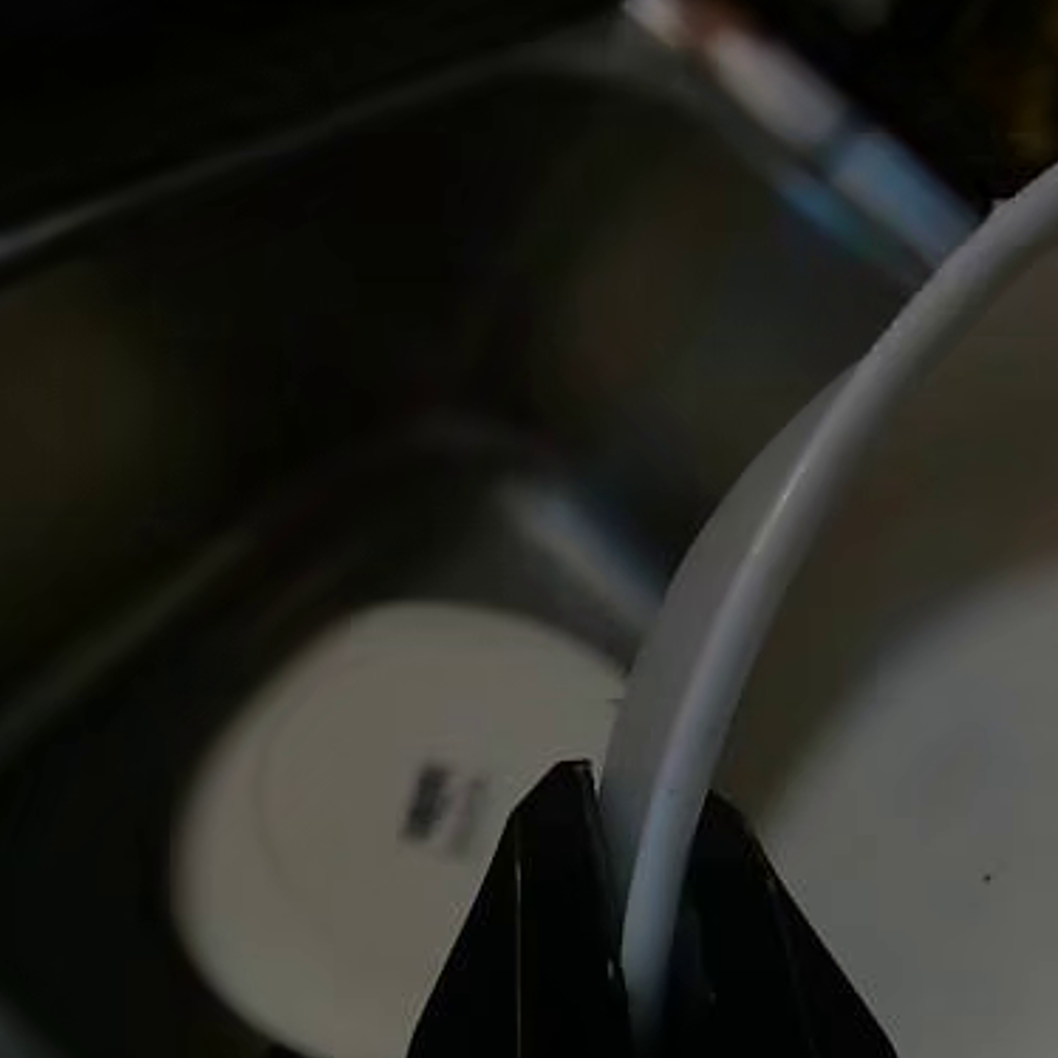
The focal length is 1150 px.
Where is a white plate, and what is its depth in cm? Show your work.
Position in the image: (369, 818)
Opposite edges: (243, 1016), (489, 609)
Size in the image = sqrt((489 - 243)**2 + (1016 - 609)**2) = 476 px
Real size ~ 15.8 cm
Distance from the camera = focal length * real size / size in the image = 1150 * 15.8 / 476 = 38.2 cm
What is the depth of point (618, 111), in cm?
37.8
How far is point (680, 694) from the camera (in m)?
0.077
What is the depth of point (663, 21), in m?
0.376
